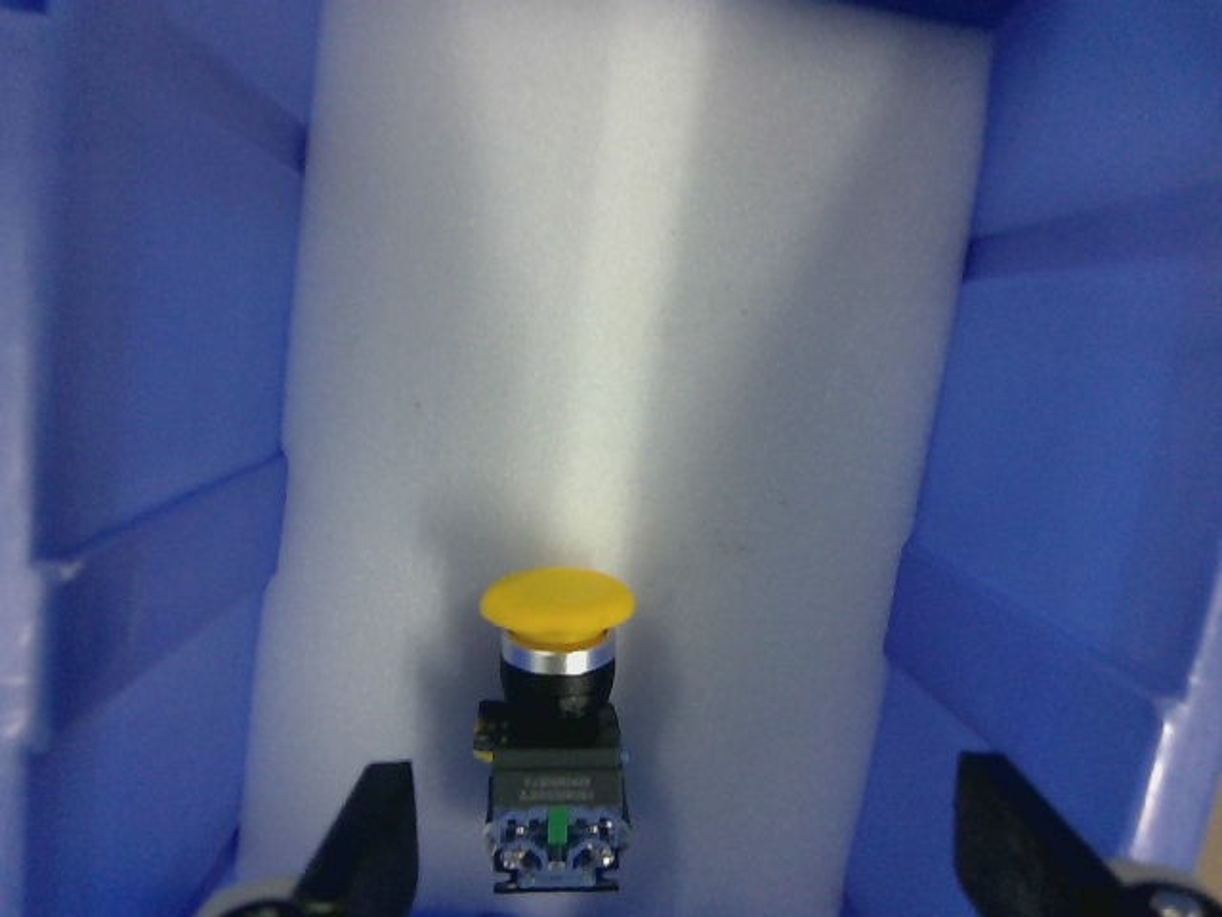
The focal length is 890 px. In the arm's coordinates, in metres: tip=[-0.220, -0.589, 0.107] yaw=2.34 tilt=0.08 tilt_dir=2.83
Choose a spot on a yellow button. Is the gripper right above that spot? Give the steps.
Yellow button: pixel (562, 610)
Where the gripper would land: (635, 639)
Offset right in the picture: about -0.021 m
Offset up in the picture: about 0.016 m
Picture right, in the arm's axes = (cos(yaw), sin(yaw)) = (cos(2.34), sin(2.34)) = (-0.696, 0.718)
Picture up, in the arm's axes = (-sin(yaw), cos(yaw)) = (-0.718, -0.696)
Move = offset right * picture right + offset up * picture up = -0.021 * (-0.696, 0.718) + 0.016 * (-0.718, -0.696) = (0.003, -0.026) m
Target = tip + move = (-0.220, -0.589) + (0.003, -0.026) = (-0.217, -0.615) m
Distance to move = sqrt(0.003^2 + (-0.026)^2) = 0.026 m
Lined up (within 0.02 m)? 0.026 >= 0.02, so no
